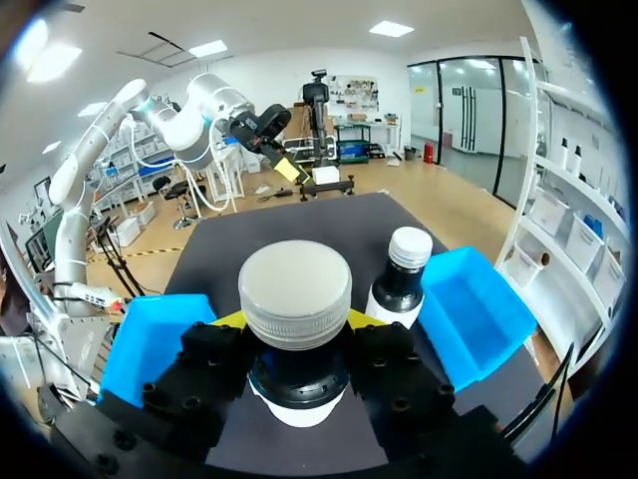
Operator: Checking: how far is point (224, 291) from my camera right now?
A. 39.5cm B. 18.5cm
Robot: A
Operator: How far back from the lens is point (217, 310)?
A. 14.7cm B. 22.8cm C. 35.4cm D. 9.4cm
Robot: C
Operator: Need the farther of point (230, 102) and point (266, 262) from the camera.
A. point (266, 262) B. point (230, 102)
Robot: B
Operator: Along the viewing direction, how far away is point (454, 196)?
A. 236.9cm B. 110.7cm
Robot: A
Operator: Is point (255, 196) nearer than 570cm to the camera or not?
A. No B. Yes
Robot: B
Operator: Quick one: depth of point (144, 282)?
A. 146.1cm B. 68.4cm
Robot: A
Operator: Using depth, how far is point (266, 262) from point (454, 196)?
A. 185.7cm B. 310.8cm
Robot: B
